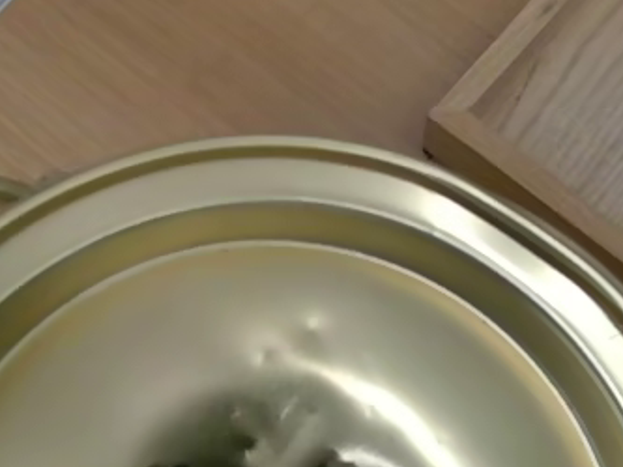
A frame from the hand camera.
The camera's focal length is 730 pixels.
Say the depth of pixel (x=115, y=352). It's 14.4 cm away.
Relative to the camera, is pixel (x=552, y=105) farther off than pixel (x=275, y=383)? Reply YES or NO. YES.
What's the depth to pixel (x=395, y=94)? 23.7 cm from the camera.
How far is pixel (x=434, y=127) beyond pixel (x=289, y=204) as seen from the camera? 6.7 cm farther.
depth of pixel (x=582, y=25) It's about 22.6 cm away.
